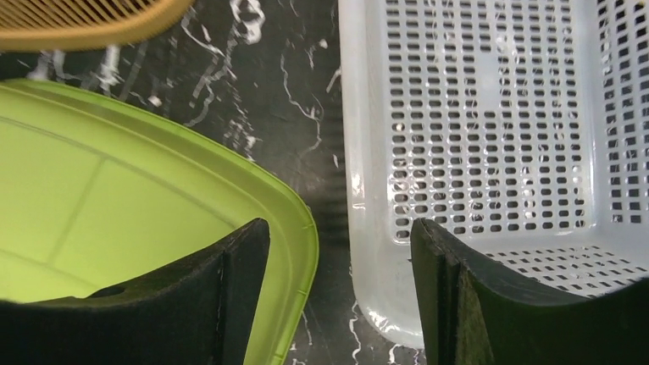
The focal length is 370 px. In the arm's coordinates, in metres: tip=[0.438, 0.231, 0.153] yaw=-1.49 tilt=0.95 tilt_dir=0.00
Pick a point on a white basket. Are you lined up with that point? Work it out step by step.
White basket: at (529, 82)
Going straight down, the gripper lands at: (325, 218)
Error right in the image ≈ 0.175 m
Error up in the image ≈ 0.114 m
Image right, in the arm's axes = (cos(yaw), sin(yaw)) = (cos(-1.49), sin(-1.49)) = (0.081, -0.997)
Image up, in the arm's axes = (-sin(yaw), cos(yaw)) = (0.997, 0.081)
Move = error right × image right + error up × image up = 0.175 × (0.081, -0.997) + 0.114 × (0.997, 0.081) = (0.128, -0.165) m
New position = tip + move = (0.438, 0.231) + (0.128, -0.165) = (0.566, 0.066) m
Distance to move = √(0.128² + (-0.165)²) = 0.209 m
Lined up (within 0.02 m)? 0.209 ≥ 0.02, so no
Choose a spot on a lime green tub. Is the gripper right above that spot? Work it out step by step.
Lime green tub: at (118, 181)
Going straight down, the gripper lands at: (325, 218)
Error right in the image ≈ -0.115 m
Error up in the image ≈ 0.022 m
Image right, in the arm's axes = (cos(yaw), sin(yaw)) = (cos(-1.49), sin(-1.49)) = (0.081, -0.997)
Image up, in the arm's axes = (-sin(yaw), cos(yaw)) = (0.997, 0.081)
Move = error right × image right + error up × image up = -0.115 × (0.081, -0.997) + 0.022 × (0.997, 0.081) = (0.013, 0.116) m
New position = tip + move = (0.438, 0.231) + (0.013, 0.116) = (0.451, 0.347) m
Distance to move = √(0.013² + 0.116²) = 0.117 m
Lined up (within 0.02 m)? 0.117 ≥ 0.02, so no
